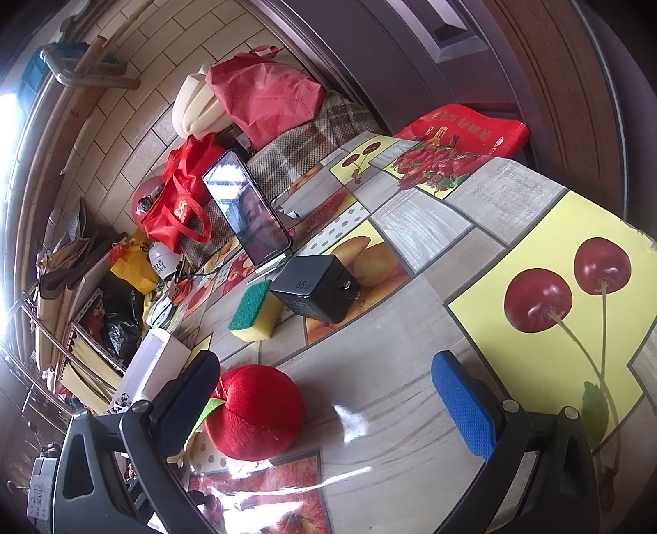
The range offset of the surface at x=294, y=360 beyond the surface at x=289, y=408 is 6.4 cm.
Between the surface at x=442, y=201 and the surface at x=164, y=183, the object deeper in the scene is the surface at x=164, y=183.
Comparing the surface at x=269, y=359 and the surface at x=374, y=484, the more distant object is the surface at x=269, y=359.
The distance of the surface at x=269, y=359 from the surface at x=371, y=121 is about 64.8 cm.
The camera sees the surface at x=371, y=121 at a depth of 58.8 cm.
